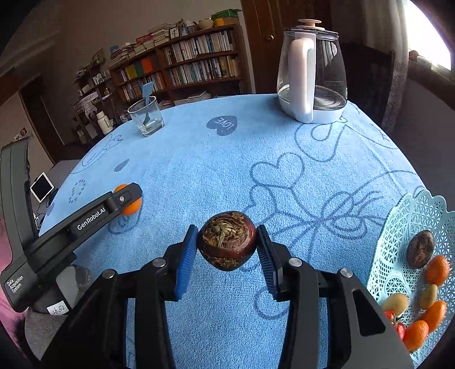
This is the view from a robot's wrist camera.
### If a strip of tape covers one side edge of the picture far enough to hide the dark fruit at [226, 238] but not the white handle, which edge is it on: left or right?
left

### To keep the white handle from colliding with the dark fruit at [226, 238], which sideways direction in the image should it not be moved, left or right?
left

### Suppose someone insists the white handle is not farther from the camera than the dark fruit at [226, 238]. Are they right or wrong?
wrong

